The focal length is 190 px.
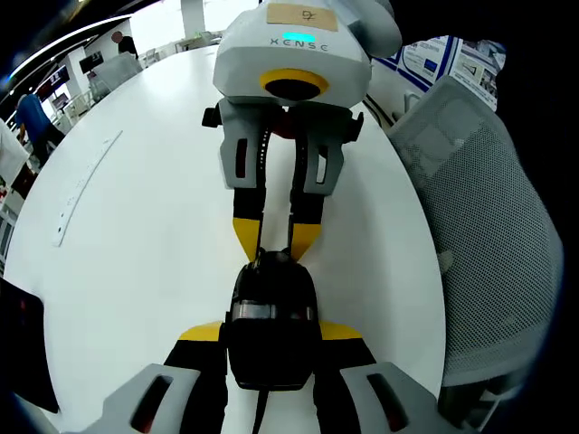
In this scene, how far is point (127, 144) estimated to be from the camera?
27.5cm

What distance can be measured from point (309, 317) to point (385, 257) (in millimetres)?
143

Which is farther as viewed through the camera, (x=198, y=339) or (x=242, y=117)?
(x=242, y=117)

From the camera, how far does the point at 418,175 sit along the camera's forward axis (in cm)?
26.5

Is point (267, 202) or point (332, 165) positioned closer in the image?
point (332, 165)

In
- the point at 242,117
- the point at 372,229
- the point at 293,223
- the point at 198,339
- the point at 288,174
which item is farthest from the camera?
the point at 288,174

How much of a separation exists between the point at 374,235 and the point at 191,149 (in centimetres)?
27.4

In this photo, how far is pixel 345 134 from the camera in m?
0.11

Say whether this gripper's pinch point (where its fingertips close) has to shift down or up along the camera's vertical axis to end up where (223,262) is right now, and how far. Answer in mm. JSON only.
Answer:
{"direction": "up", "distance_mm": 28}

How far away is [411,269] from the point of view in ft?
0.58

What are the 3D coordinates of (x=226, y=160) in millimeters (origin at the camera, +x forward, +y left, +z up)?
(126, 38, 49)

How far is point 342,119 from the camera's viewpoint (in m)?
0.11

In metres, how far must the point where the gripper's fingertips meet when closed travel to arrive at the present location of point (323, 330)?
0.04

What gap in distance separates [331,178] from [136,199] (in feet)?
0.81

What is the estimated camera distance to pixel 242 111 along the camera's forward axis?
0.363 feet

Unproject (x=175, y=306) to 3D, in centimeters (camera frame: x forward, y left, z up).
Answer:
(15.3, 9.8, -7.1)

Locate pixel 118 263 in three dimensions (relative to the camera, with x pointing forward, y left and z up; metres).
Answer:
(0.166, 0.192, -0.039)

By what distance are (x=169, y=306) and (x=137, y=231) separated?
103mm

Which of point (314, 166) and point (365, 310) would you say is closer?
point (314, 166)

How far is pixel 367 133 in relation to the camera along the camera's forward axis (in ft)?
0.94

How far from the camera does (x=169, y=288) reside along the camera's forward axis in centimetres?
16.0

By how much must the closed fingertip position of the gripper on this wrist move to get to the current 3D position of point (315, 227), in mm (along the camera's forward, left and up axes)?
(29, -23, 61)

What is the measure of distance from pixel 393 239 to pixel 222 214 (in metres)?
0.19

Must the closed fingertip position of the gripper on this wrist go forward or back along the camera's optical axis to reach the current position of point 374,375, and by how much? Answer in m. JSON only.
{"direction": "back", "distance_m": 0.068}

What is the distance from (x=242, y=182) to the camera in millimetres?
132

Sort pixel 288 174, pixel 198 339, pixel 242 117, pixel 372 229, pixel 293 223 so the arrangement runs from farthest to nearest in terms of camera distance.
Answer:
1. pixel 288 174
2. pixel 372 229
3. pixel 293 223
4. pixel 242 117
5. pixel 198 339
